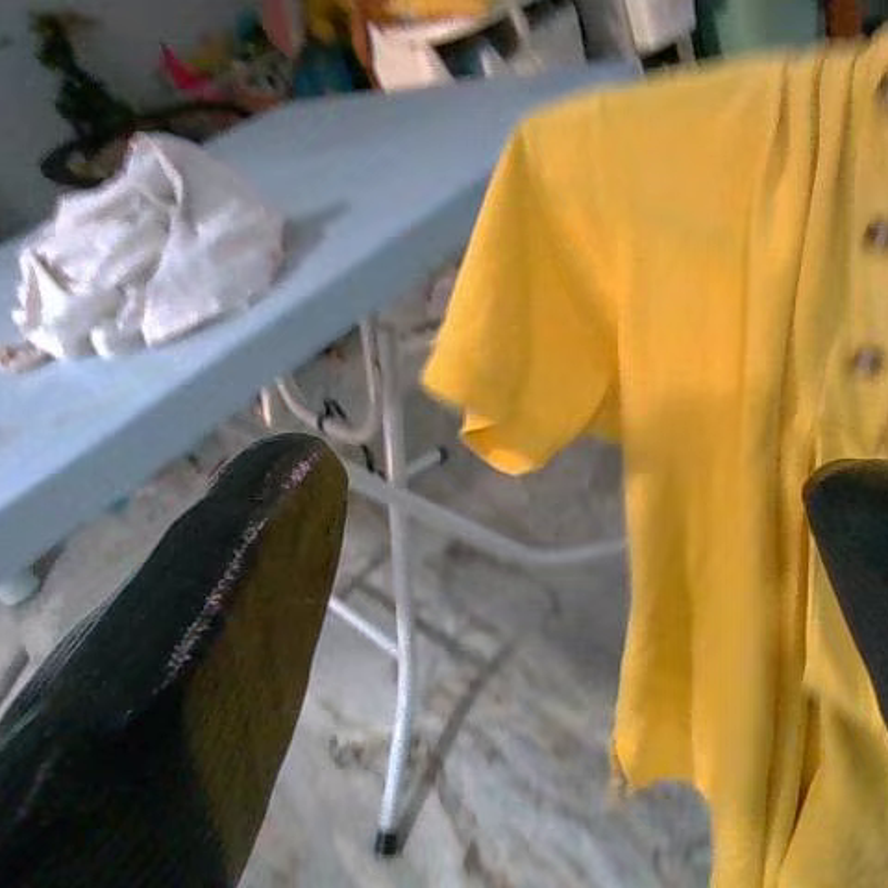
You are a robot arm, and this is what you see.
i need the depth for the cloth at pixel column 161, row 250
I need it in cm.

58.1 cm

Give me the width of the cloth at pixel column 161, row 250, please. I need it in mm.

210 mm

